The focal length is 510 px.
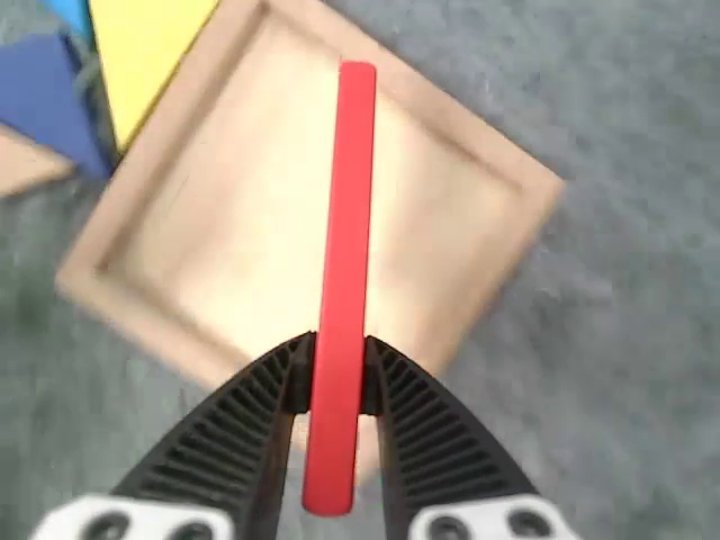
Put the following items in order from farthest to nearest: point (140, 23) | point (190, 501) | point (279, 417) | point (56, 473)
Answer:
point (56, 473), point (140, 23), point (279, 417), point (190, 501)

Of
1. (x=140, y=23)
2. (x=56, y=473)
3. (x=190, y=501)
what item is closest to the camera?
(x=190, y=501)

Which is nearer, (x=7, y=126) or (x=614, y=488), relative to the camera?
(x=7, y=126)

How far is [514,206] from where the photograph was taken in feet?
0.547

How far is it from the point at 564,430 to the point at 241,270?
128mm

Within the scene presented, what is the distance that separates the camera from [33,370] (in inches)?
7.06

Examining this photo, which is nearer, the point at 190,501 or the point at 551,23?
the point at 190,501

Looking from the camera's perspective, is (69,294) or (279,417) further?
(69,294)

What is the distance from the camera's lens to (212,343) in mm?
175

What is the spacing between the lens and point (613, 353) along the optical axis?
0.179 meters

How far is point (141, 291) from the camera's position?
17.3cm

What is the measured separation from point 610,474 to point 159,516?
0.551 feet

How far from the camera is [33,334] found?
0.178 meters

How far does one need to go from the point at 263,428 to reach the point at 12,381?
139 mm

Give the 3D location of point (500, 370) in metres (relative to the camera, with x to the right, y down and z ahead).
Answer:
(0.046, 0.036, 0.180)

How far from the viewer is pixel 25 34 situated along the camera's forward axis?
0.560ft

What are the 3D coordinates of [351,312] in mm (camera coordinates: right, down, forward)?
(-4, 9, 112)

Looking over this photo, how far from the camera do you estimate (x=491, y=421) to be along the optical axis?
182mm

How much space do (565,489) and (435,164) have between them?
12.6 cm

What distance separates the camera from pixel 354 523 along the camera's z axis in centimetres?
18.5

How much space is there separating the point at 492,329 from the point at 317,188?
3.07 inches

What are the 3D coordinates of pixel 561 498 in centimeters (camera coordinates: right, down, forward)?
(6.9, 8.3, 18.6)

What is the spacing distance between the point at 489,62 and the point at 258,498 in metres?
0.152
